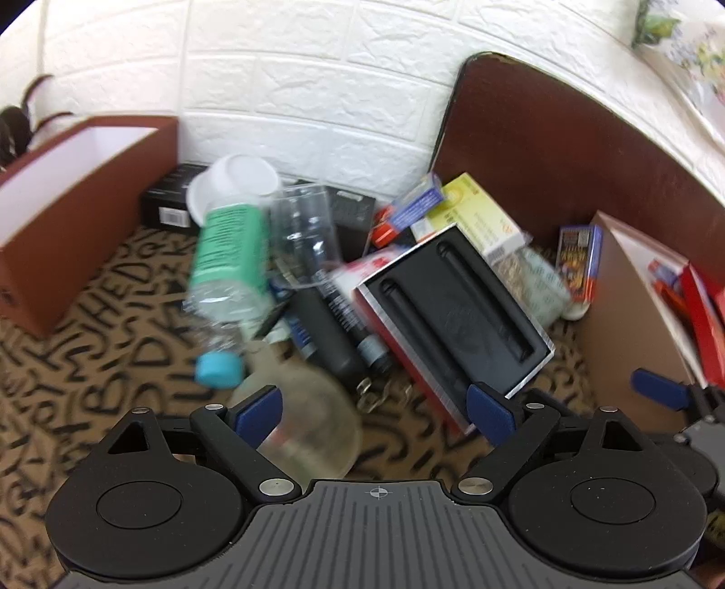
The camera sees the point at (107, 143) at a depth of 32.8 cm.
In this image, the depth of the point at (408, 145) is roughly 35.4 cm.
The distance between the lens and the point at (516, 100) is 28.8 cm.
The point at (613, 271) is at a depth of 30.3 cm.
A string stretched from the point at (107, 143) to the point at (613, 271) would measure 67.7 cm.
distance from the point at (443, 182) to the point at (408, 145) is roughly 5.9 cm
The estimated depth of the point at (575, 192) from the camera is 34.5 cm.
